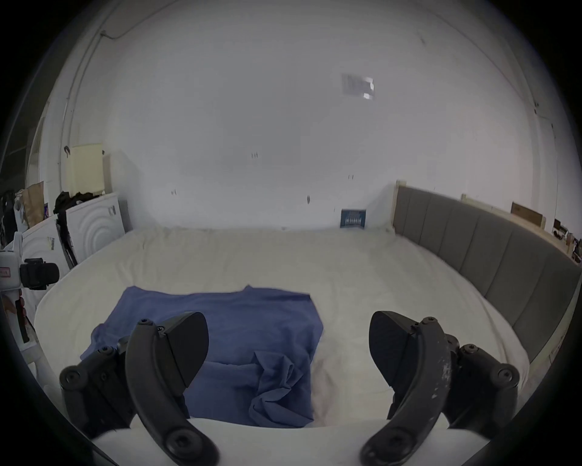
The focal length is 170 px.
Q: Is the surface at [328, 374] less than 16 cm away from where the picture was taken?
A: no
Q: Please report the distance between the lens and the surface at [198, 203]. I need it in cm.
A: 108.6 cm
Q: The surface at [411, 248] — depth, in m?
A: 0.711 m
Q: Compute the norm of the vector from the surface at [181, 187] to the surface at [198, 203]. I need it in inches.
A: 7.4 in
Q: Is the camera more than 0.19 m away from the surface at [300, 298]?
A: yes
